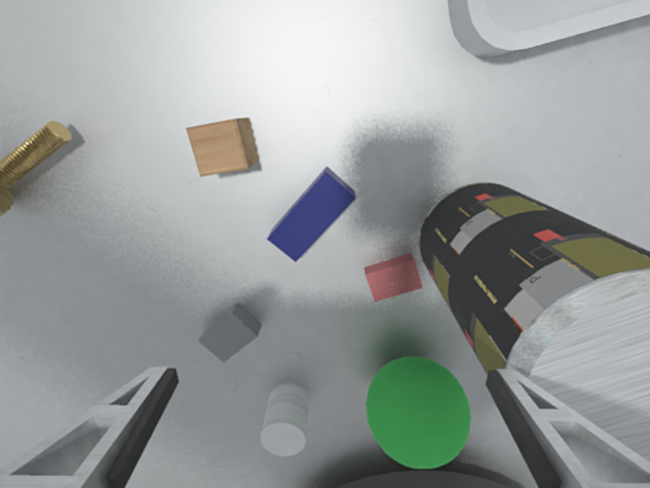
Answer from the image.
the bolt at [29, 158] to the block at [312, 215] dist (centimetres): 15
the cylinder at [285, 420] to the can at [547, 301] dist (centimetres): 18
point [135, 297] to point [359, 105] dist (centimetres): 19
